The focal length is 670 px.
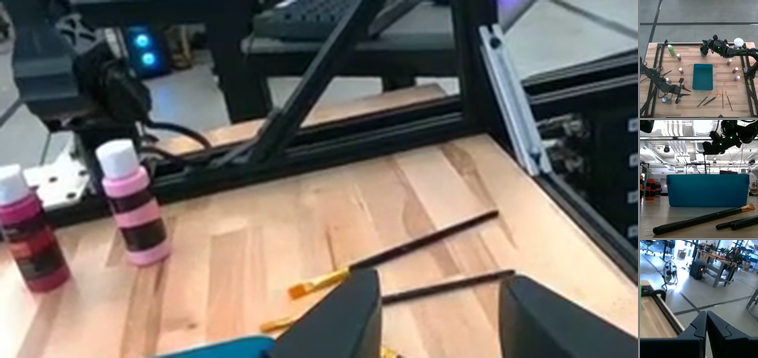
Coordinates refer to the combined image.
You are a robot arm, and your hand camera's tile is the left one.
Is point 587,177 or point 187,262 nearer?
point 187,262

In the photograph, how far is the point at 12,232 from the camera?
522 millimetres

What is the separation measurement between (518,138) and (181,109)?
270.0 cm

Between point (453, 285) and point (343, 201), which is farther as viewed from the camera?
point (343, 201)

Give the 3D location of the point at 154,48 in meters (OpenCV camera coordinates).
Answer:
(-0.894, -0.725, 3.763)

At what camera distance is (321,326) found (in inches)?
3.31

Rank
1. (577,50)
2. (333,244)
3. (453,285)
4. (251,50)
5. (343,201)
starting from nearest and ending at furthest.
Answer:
1. (453,285)
2. (333,244)
3. (343,201)
4. (251,50)
5. (577,50)

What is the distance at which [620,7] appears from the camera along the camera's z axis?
359.1 centimetres

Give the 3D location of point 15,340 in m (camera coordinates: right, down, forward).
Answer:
(-0.214, 0.115, 0.491)

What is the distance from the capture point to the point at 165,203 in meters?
0.647

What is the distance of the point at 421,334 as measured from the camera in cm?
40.5

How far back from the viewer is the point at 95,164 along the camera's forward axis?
64.2 centimetres

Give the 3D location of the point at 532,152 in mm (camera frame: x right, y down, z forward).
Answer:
(186, -23, 564)

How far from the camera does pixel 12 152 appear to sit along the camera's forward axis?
333.9 centimetres

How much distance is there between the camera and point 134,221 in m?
0.535

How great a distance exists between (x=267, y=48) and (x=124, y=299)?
18.17 inches

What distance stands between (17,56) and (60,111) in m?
0.055

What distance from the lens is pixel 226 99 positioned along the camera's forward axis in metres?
0.996

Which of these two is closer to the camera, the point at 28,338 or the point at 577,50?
the point at 28,338

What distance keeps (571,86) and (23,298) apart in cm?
55.2

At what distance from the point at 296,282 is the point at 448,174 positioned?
0.619 ft

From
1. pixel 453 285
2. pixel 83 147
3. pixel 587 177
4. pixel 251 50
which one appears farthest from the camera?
pixel 251 50

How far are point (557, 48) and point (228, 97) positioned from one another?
2.551 metres
